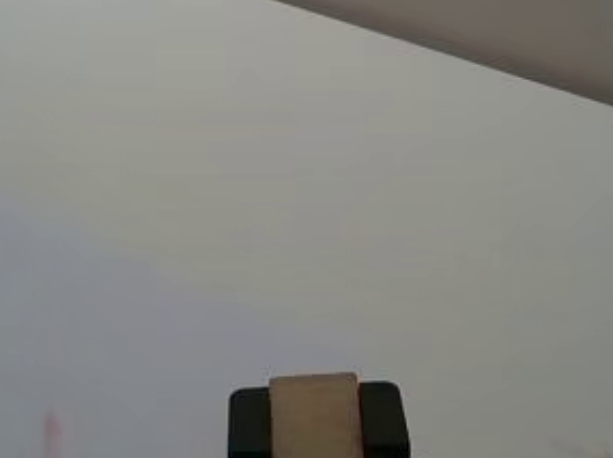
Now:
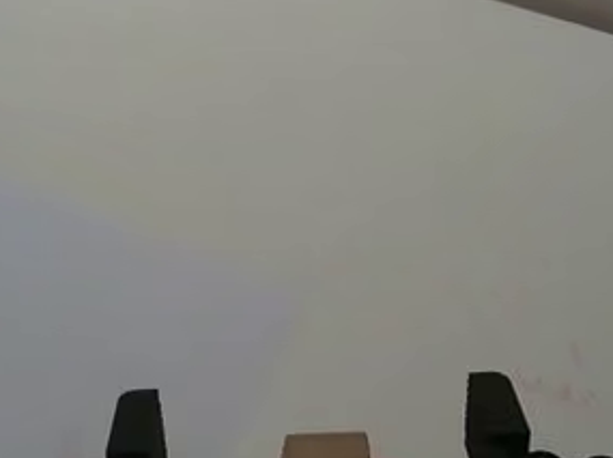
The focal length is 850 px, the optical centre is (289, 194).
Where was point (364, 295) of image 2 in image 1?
[420, 355]
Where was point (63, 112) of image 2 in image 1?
[148, 179]
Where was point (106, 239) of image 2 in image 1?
[186, 296]
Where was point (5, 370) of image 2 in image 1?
[96, 411]
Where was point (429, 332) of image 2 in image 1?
[479, 392]
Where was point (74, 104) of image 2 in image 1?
[157, 171]
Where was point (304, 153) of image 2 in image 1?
[366, 223]
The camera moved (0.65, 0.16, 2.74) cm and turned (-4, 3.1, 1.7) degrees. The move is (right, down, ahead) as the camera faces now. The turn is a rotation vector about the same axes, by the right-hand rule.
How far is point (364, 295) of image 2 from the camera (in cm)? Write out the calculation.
In image 1: (420, 355)
Lens distortion: small
Corrected for the turn = (420, 355) rotated by (4, -3.1, -1.7) degrees = (376, 290)
Parallax in x = 376 - 364 = 12 px
Pixels from centre = 376 - 289 = 87 px
Depth = (focal length · move right - pixels from centre · move ahead) / parallax = (850 · 0.65 - 87 · 2.74) / 12 = (552.5 - 238.38) / 12 = 314.12 / 12 = 26.2 cm
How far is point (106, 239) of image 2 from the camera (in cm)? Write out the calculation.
In image 1: (186, 296)
Lens distortion: small
Corrected for the turn = (186, 296) rotated by (4, -3.1, -1.7) degrees = (142, 240)
Parallax in x = 142 - 106 = 36 px
Pixels from centre = 142 - 289 = -147 px
Depth = (focal length · move right - pixels from centre · move ahead) / parallax = (850 · 0.65 - (-147) · 2.74) / 36 = (552.5 - (-402.78)) / 36 = 955.28 / 36 = 26.5 cm
